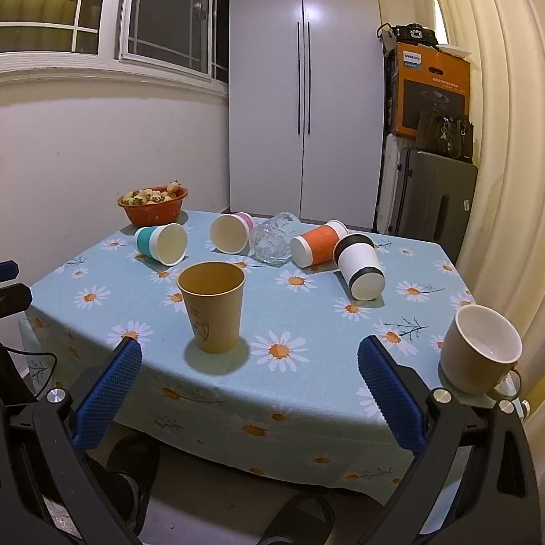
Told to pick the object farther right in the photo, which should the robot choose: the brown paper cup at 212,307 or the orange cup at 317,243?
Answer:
The orange cup
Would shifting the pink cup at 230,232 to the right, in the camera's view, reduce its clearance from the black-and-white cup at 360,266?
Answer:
Yes
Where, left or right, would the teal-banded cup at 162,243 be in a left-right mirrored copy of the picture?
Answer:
Right
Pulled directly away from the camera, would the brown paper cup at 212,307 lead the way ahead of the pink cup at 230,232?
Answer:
No
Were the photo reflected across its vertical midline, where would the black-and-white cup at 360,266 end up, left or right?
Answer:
Left
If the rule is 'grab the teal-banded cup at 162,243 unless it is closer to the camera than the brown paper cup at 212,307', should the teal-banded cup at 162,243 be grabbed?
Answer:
Yes
